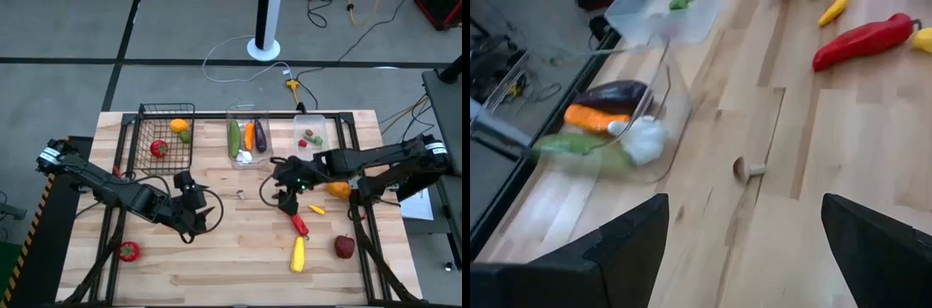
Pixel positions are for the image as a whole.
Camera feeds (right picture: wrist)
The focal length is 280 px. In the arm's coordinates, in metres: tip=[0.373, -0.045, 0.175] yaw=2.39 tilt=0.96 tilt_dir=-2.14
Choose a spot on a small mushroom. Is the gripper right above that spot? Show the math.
Small mushroom: pixel (746, 167)
Going straight down, the gripper lands at: (781, 282)
Gap right in the picture ~ -0.022 m
Gap up in the picture ~ 0.112 m
Picture right, in the arm's axes = (cos(yaw), sin(yaw)) = (cos(2.39), sin(2.39)) = (-0.731, 0.683)
Picture up, in the arm's axes = (-sin(yaw), cos(yaw)) = (-0.683, -0.731)
Move = gap right * picture right + gap up * picture up = -0.022 * (-0.731, 0.683) + 0.112 * (-0.683, -0.731) = (-0.060, -0.097) m
New position = tip + move = (0.373, -0.045) + (-0.060, -0.097) = (0.313, -0.142) m
Length of the move = sqrt((-0.060)**2 + (-0.097)**2) = 0.114 m
Lined up (within 0.02 m)? 0.114 >= 0.02, so no
